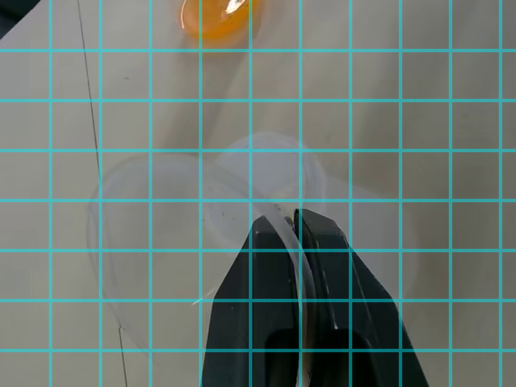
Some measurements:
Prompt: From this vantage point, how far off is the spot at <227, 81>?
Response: 13.1 inches.

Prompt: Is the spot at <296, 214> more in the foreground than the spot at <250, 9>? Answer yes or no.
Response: Yes.

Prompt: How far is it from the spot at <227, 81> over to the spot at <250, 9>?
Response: 3.1 inches.

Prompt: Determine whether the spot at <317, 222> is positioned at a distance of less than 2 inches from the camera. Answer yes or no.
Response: No.

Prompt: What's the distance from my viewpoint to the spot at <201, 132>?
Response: 12.6 inches.

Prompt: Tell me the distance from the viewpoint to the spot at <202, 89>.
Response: 13.5 inches.

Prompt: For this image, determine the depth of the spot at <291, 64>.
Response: 12.1 inches.

